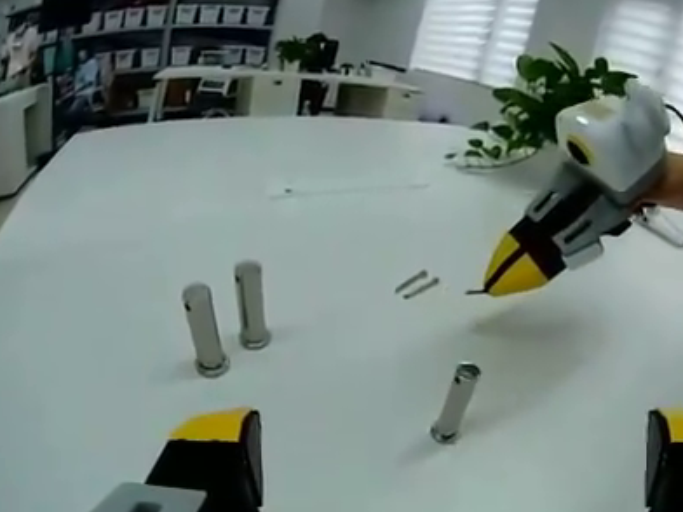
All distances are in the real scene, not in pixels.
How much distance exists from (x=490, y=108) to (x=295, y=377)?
3335 mm

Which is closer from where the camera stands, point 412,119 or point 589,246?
point 589,246

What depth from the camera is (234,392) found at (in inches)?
9.32

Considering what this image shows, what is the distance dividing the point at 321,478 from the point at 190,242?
0.294 metres

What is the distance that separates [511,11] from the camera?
2.594 metres

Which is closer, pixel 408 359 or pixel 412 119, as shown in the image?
pixel 408 359

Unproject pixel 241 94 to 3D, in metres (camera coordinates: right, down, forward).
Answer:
(-1.021, -1.463, 3.176)

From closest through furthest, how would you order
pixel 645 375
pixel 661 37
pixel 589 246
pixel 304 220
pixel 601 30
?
1. pixel 589 246
2. pixel 645 375
3. pixel 304 220
4. pixel 661 37
5. pixel 601 30

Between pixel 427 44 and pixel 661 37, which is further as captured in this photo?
pixel 427 44

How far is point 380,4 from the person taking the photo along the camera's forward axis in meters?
4.480

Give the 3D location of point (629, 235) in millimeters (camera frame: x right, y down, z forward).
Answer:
(579, -43, 587)

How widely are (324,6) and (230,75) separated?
290.4 centimetres

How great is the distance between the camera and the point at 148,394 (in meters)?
0.223

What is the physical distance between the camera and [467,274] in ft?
1.294

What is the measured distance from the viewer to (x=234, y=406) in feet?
0.744

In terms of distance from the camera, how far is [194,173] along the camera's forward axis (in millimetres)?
577

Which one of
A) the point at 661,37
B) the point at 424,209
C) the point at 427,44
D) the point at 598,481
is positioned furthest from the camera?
the point at 427,44

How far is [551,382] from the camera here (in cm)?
25.5

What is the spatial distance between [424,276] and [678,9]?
2.742m

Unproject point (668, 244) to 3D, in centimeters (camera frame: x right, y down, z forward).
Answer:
(70.7, -2.6, 58.1)

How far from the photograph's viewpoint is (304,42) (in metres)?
3.039

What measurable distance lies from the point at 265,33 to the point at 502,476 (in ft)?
17.828

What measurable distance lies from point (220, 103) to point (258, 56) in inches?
38.75
